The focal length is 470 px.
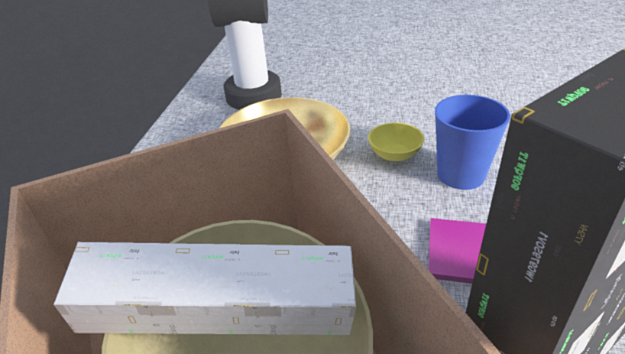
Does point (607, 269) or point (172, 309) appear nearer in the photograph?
point (607, 269)

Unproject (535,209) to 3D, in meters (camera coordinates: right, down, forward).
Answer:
(0.104, 0.015, 0.220)

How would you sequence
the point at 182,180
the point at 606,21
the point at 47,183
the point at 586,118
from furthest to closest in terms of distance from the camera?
the point at 606,21 > the point at 182,180 > the point at 47,183 > the point at 586,118

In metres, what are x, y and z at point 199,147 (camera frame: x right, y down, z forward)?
(-0.109, -0.028, 0.454)

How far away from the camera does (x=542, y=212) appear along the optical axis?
21.8cm

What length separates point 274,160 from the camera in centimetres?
50.2

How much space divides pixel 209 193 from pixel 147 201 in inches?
2.47

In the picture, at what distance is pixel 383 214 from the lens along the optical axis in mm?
595

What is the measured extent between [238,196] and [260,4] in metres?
0.351

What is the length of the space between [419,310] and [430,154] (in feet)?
1.307

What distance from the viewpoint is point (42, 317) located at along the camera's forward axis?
0.356 m

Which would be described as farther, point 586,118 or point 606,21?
point 606,21

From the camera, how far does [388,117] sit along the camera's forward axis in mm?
775

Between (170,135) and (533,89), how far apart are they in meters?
0.626

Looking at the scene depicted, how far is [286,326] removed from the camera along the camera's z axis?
32.1 cm

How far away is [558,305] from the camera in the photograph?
0.234 metres

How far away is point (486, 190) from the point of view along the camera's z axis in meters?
0.618
